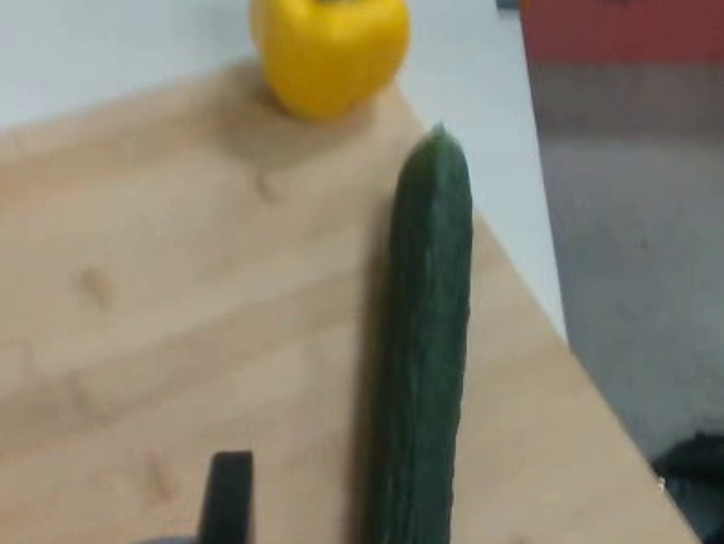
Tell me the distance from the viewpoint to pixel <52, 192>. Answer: 45.7 cm
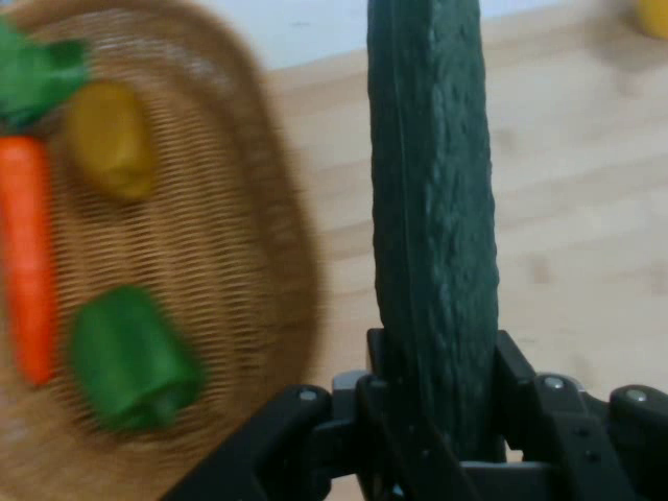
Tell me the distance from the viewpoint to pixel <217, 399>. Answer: 41.5 cm
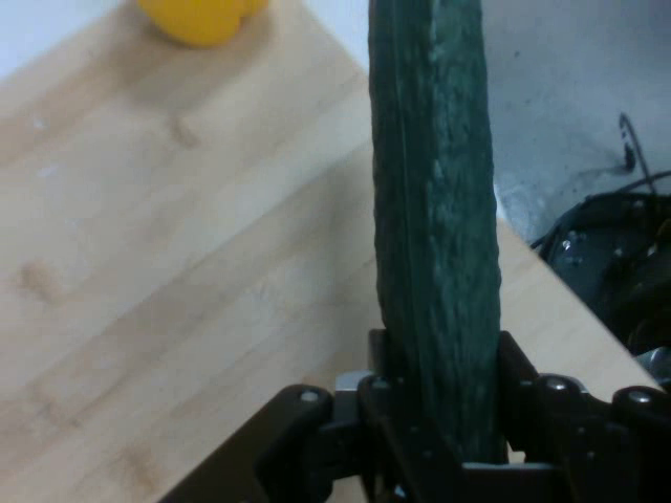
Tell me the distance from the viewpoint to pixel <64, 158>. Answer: 28.9 cm
